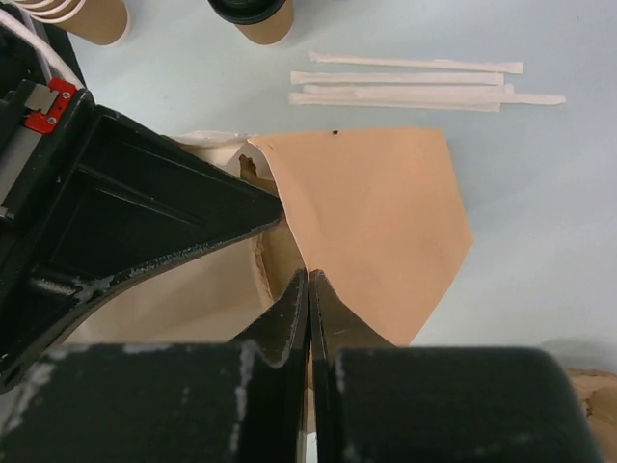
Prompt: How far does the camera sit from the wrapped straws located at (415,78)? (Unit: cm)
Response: 43.2 centimetres.

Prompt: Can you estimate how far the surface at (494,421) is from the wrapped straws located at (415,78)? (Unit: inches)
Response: 18.0 inches.

